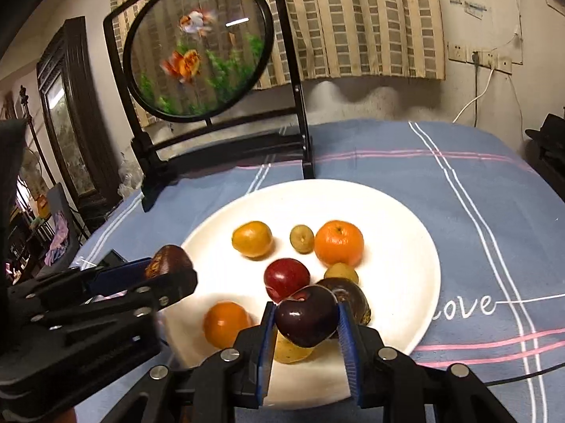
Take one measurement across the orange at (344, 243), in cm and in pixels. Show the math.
True span ≈ 4.4 cm
Edge pixels: (314, 242), (364, 244)
Span in the image = √((364 - 314)² + (244 - 242)²) = 50 px
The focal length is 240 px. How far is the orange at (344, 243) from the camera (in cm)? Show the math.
Depth = focal length × true span / span in the image = 240 × 4.4 / 50 = 21.1 cm
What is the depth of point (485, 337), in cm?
14.8
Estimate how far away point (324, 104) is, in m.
0.900
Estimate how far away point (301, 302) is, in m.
0.107
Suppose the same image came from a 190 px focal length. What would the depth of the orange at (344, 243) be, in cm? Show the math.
Depth = focal length × true span / span in the image = 190 × 4.4 / 50 = 16.7 cm
